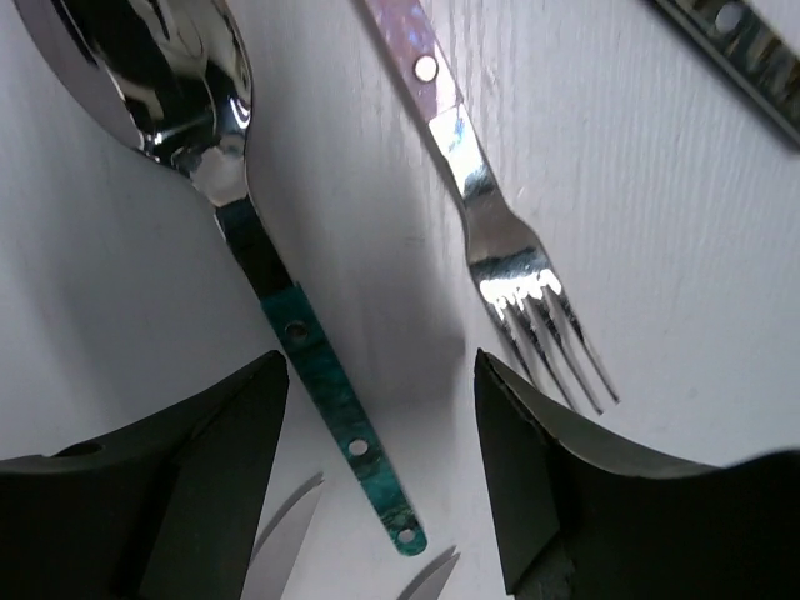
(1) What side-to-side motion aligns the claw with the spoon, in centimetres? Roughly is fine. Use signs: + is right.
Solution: -5
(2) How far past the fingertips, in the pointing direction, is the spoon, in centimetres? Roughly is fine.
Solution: 3
